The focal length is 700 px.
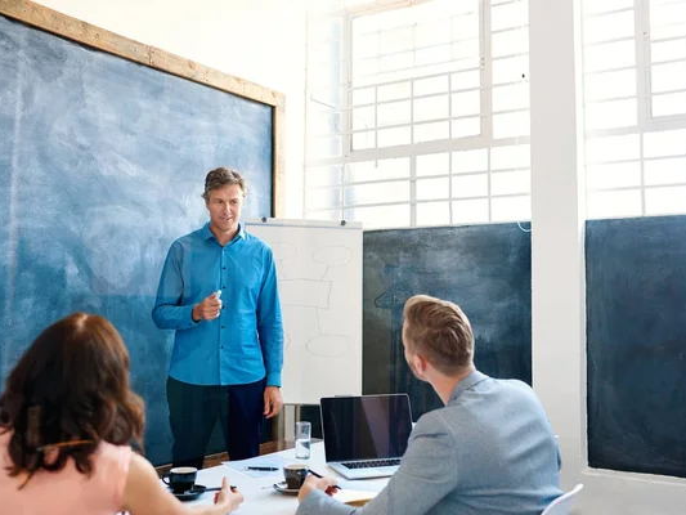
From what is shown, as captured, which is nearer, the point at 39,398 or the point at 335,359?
the point at 39,398

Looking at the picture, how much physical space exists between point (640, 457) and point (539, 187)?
5.04 ft

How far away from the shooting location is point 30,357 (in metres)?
1.32

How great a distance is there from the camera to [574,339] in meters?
3.80

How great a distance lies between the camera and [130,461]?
138 centimetres

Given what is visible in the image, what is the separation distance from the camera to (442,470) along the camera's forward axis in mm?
1572

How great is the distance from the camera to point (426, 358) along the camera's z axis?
6.14 ft

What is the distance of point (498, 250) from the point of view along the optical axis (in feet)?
13.6

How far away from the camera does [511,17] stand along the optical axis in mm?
4501

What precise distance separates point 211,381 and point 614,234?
227cm

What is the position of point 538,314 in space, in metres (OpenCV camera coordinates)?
(1.09, 0.32, 3.92)

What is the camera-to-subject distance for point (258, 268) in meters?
3.43

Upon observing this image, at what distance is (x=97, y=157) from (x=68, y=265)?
56 cm

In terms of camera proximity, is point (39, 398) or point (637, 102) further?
point (637, 102)

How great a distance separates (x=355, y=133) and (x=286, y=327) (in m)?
1.60

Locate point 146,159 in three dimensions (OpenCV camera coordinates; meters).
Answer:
(-1.05, -0.53, 3.75)

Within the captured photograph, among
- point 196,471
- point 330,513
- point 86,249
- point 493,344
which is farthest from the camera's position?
point 493,344

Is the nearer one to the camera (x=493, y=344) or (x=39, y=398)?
(x=39, y=398)

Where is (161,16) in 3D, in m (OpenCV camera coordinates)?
(-1.02, -1.35, 3.93)

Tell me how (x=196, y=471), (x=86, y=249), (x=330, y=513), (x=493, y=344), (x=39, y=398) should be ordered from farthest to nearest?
(x=493, y=344), (x=86, y=249), (x=196, y=471), (x=330, y=513), (x=39, y=398)

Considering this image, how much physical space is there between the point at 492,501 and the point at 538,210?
259cm

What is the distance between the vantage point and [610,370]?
3776mm

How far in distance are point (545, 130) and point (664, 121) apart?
2.19ft
